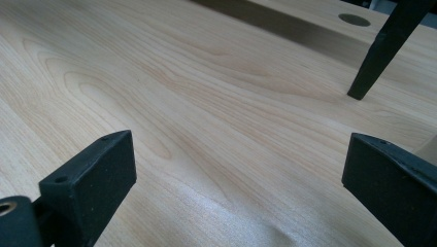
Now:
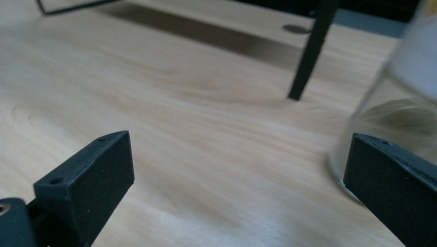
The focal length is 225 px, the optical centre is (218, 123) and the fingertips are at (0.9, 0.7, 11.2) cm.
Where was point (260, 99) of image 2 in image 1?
[314, 94]
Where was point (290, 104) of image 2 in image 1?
[351, 102]
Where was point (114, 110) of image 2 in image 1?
[162, 87]
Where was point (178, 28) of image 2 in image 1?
[228, 6]
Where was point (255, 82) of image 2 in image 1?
[310, 74]
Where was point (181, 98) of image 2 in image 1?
[230, 83]
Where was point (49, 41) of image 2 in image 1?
[100, 7]
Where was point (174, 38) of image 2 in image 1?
[223, 17]
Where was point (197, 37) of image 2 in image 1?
[247, 18]
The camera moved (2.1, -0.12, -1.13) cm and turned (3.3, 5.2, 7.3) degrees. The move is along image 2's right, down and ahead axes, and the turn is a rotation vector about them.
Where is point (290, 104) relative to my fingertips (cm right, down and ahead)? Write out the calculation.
Same point in image 1: (351, 102)
Lens distortion: small
With the camera's turn undone = (351, 102) rotated by (-3.3, -5.2, -7.3) degrees = (322, 101)
Disparity in x = 322 - 290 = 32 px
Pixels from centre = 322 - 218 = 104 px
Depth = (focal length × move right - pixels from centre × move ahead) / disparity = (225 × 2.1 - 104 × (-1.13)) / 32 = (472.5 - (-117.52)) / 32 = 590.02 / 32 = 18.4 cm
Right of the camera = (x - centre x) × depth / focal length = (290 - 218) × 18.4 / 225 = 5.9 cm
Down from the camera = (y - centre y) × depth / focal length = (104 - 123) × 18.4 / 225 = -1.6 cm
From the fingertips = (right, down, depth) - fingertips = (5.9, -1.6, 18.4) - (0.9, 0.7, 11.2) = (5.0, -2.3, 7.2) cm
Would the fingertips close on that exact spot? no
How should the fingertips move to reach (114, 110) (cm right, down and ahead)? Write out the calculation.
Same point in image 1: (162, 87)
Lens distortion: small
With the camera's turn undone = (162, 87) rotated by (-3.3, -5.2, -7.3) degrees = (137, 108)
Disparity in x = 137 - 114 = 23 px
Pixels from centre = 137 - 218 = -81 px
Depth = (focal length × move right - pixels from centre × move ahead) / disparity = (225 × 2.1 - (-81) × (-1.13)) / 23 = (472.5 - 91.53) / 23 = 380.97 / 23 = 16.6 cm
Right of the camera = (x - centre x) × depth / focal length = (114 - 218) × 16.6 / 225 = -7.7 cm
Down from the camera = (y - centre y) × depth / focal length = (110 - 123) × 16.6 / 225 = -1.0 cm
From the fingertips = (right, down, depth) - fingertips = (-7.7, -1.0, 16.6) - (0.9, 0.7, 11.2) = (-8.6, -1.7, 5.4) cm
Would the fingertips close on that exact spot? no
